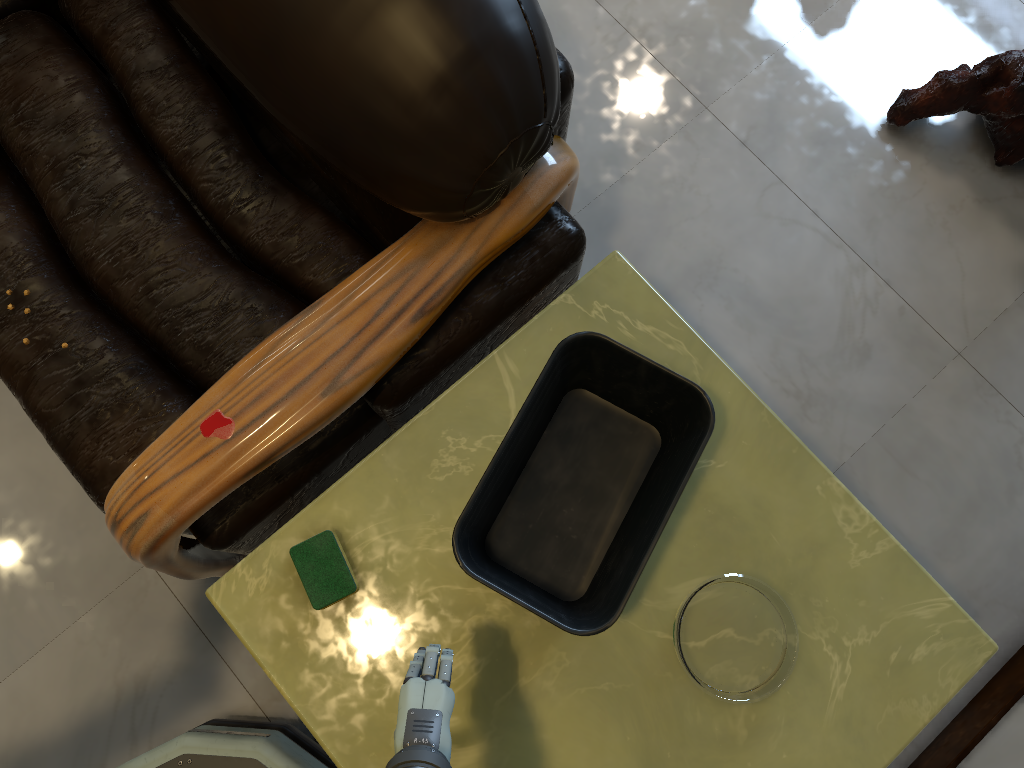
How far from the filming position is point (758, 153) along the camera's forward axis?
1.97m

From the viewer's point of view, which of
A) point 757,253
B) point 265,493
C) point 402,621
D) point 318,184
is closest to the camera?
point 402,621

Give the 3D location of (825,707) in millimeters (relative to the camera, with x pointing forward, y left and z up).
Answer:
(1144, -433, -446)

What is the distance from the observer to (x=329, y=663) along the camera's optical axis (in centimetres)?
114.8

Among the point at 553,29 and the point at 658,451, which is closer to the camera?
the point at 658,451

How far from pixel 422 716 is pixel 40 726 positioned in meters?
1.24

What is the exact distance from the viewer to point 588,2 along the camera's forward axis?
2.06 m

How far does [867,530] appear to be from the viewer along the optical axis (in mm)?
1203

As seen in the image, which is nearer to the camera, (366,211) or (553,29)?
(366,211)

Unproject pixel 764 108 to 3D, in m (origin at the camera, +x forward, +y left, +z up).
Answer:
(1.993, -0.607, 0.662)

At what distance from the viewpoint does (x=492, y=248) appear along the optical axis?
1.22 metres

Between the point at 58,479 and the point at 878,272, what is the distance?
1862 mm

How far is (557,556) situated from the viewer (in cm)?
118.4

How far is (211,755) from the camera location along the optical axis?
1.41m

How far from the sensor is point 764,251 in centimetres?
190.6

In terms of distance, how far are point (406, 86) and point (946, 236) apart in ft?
4.75

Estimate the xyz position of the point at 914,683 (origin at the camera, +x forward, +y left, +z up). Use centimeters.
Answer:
(115.4, -56.0, -41.7)

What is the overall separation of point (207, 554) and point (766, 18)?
1.78 metres

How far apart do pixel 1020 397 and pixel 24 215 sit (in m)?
2.04

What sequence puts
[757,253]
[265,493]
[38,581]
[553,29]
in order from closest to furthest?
[265,493]
[38,581]
[757,253]
[553,29]

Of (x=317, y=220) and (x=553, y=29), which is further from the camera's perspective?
(x=553, y=29)

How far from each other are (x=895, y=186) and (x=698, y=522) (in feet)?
3.88

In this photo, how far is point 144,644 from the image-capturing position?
1.68 meters
